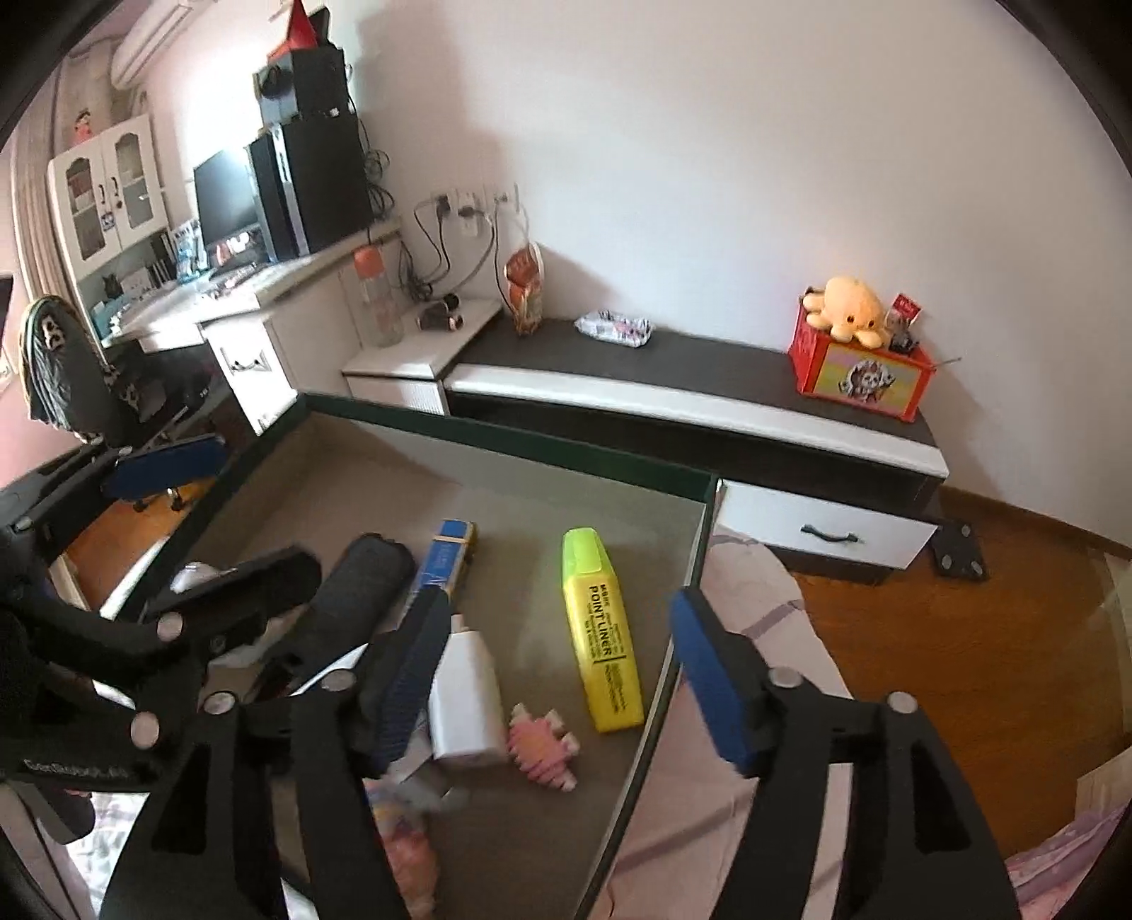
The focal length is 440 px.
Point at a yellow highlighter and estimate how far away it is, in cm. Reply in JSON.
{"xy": [602, 630], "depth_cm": 18.8}
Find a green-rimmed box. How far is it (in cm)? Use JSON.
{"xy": [496, 443], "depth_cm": 23.8}
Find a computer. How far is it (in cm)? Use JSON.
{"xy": [284, 199], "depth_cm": 71.9}
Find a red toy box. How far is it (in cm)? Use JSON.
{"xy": [860, 372], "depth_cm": 77.0}
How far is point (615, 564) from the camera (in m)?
0.23
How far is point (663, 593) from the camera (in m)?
0.21
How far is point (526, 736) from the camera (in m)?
0.15
